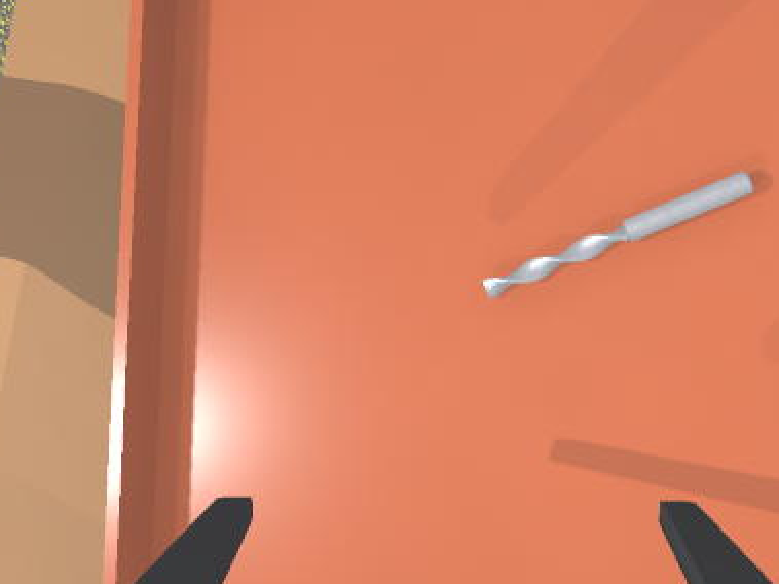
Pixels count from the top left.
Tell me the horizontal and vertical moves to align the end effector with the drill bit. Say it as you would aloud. thirty-five millimetres to the right, then forty-two millimetres up
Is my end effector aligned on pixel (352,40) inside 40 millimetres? no
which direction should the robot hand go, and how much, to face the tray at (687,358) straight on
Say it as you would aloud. forty-six millimetres to the right, then seventeen millimetres up
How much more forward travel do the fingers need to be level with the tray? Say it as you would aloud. twenty-nine millimetres
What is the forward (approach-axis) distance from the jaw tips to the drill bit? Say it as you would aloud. thirty-six millimetres
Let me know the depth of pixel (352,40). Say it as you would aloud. one hundred ninety-three millimetres
